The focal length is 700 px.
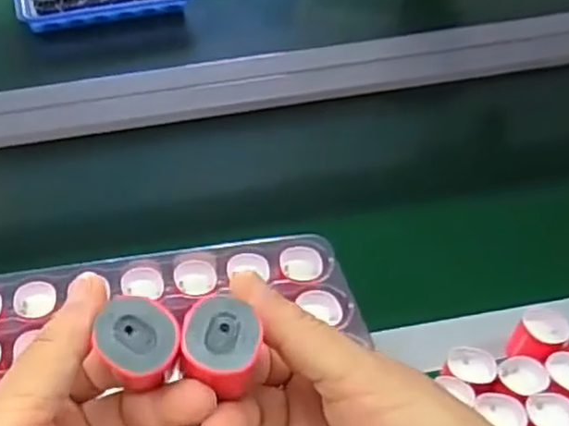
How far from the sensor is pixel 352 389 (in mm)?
246

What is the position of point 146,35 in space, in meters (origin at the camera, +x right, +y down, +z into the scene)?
(-0.172, -0.217, 0.872)

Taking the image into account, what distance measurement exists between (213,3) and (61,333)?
28.49 inches

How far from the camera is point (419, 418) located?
241 millimetres

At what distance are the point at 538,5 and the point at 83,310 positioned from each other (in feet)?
3.64

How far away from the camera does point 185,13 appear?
86.2 cm

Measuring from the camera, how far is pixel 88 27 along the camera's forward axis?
0.83m

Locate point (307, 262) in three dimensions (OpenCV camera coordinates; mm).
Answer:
(14, 35, 484)

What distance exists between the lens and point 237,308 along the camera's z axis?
25.0cm

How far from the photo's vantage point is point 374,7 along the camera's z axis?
114.2cm

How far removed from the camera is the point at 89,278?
247mm

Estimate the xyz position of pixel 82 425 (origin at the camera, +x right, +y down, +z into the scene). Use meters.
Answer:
(-0.078, 0.083, 0.256)

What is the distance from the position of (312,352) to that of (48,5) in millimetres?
741

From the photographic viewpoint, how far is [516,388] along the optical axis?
0.47m

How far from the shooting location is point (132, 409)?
25.7cm
